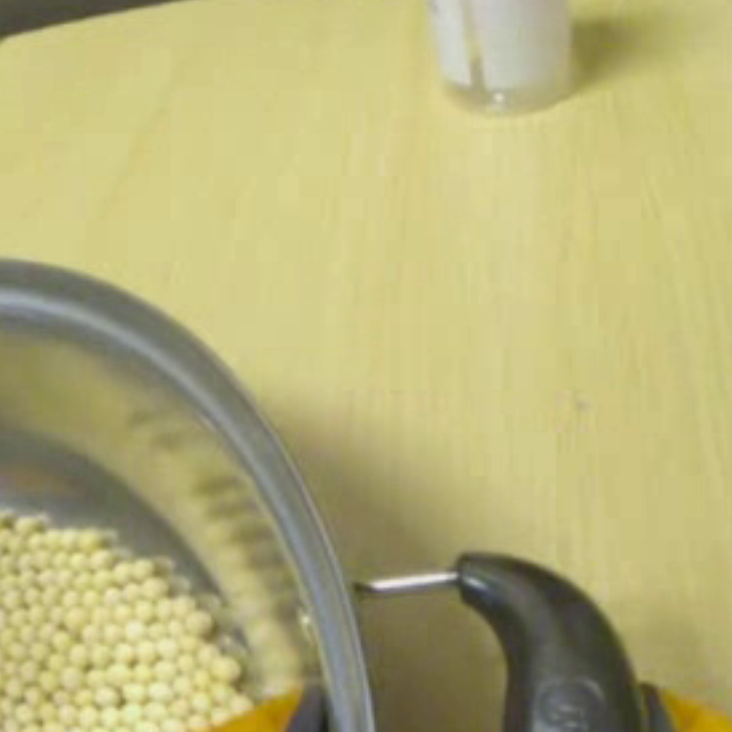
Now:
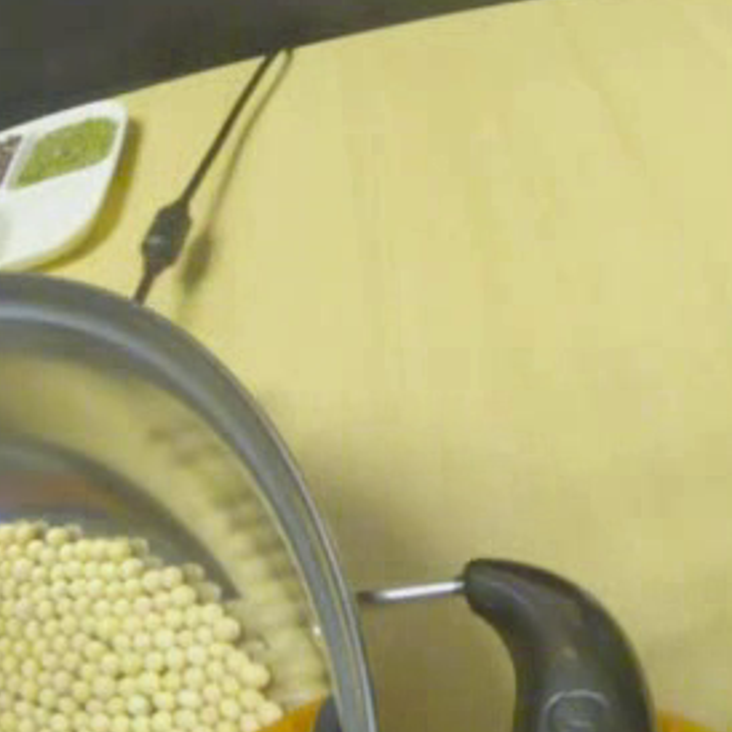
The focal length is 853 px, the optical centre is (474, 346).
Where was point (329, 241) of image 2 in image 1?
out of view
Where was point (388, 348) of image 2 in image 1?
out of view
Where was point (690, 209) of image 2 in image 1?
[108, 238]
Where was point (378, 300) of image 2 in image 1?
out of view
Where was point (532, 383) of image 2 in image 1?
out of view
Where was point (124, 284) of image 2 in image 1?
out of view
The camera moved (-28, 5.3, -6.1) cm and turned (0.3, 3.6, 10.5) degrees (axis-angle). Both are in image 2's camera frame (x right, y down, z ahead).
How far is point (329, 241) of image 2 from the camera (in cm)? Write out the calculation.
In image 1: out of view, so can't triangulate
Estimated depth ≈ 40.9 cm
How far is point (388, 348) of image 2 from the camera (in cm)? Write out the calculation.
In image 1: out of view, so can't triangulate
Estimated depth ≈ 35.7 cm
